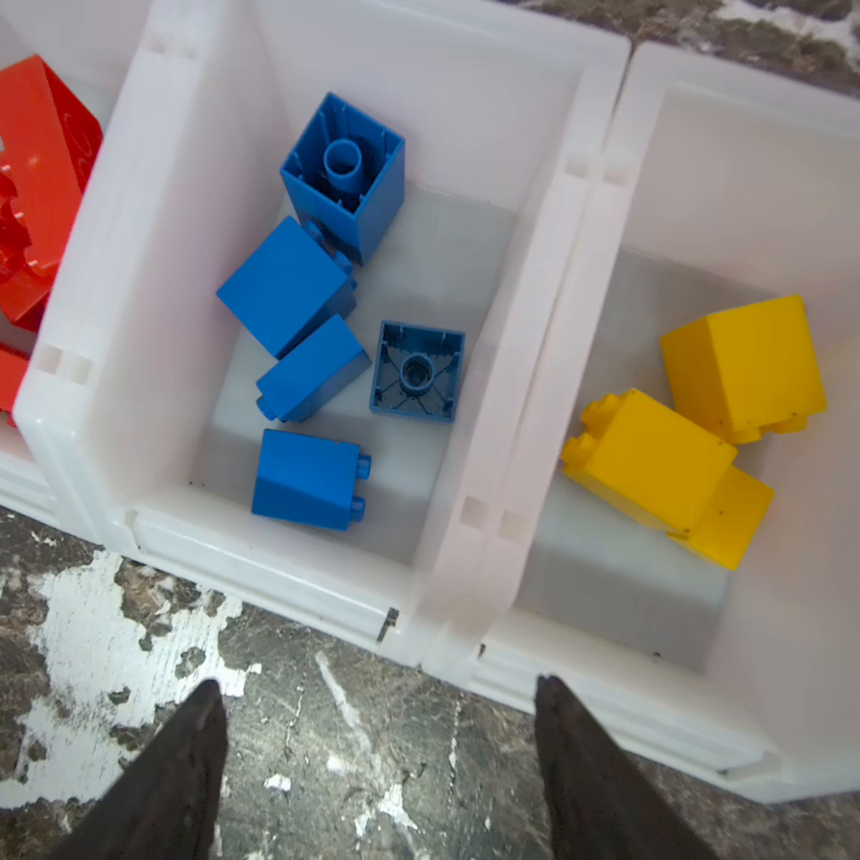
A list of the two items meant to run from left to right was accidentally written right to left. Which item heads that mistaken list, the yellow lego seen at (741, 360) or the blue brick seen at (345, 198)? the yellow lego
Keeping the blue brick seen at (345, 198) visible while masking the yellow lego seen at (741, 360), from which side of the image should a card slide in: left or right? right
